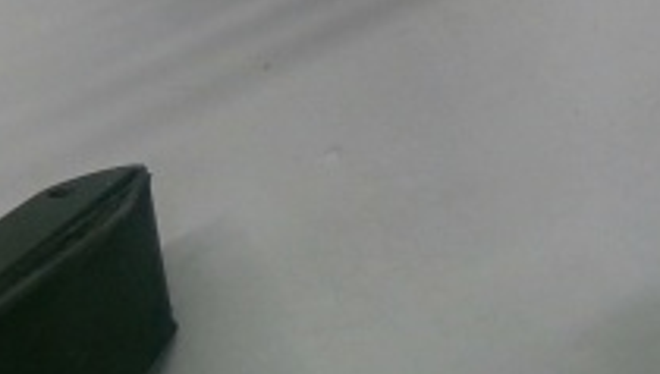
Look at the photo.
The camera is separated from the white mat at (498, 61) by 4.4 inches.
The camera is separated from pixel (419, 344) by 3.8 inches.
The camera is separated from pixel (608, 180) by 4.0 inches.
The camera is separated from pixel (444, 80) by 4.4 inches.
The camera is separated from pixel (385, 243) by 4.0 inches.
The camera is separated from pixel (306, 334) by 3.9 inches.
